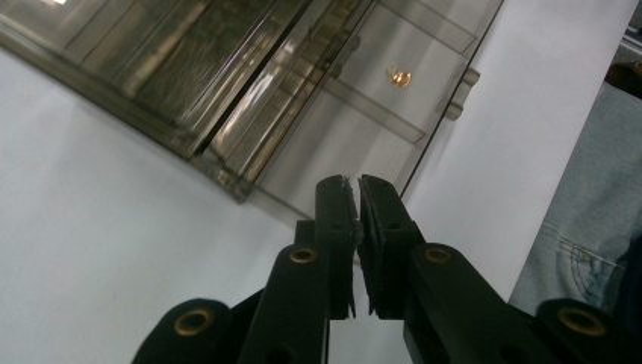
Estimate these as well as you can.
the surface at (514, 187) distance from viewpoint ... 23.1 cm
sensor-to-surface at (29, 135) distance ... 20.5 cm
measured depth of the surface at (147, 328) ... 19.1 cm
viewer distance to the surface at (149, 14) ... 12.3 cm
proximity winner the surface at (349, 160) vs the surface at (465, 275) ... The surface at (465, 275)
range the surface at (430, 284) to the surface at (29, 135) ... 25.4 cm
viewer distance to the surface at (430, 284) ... 6.3 cm
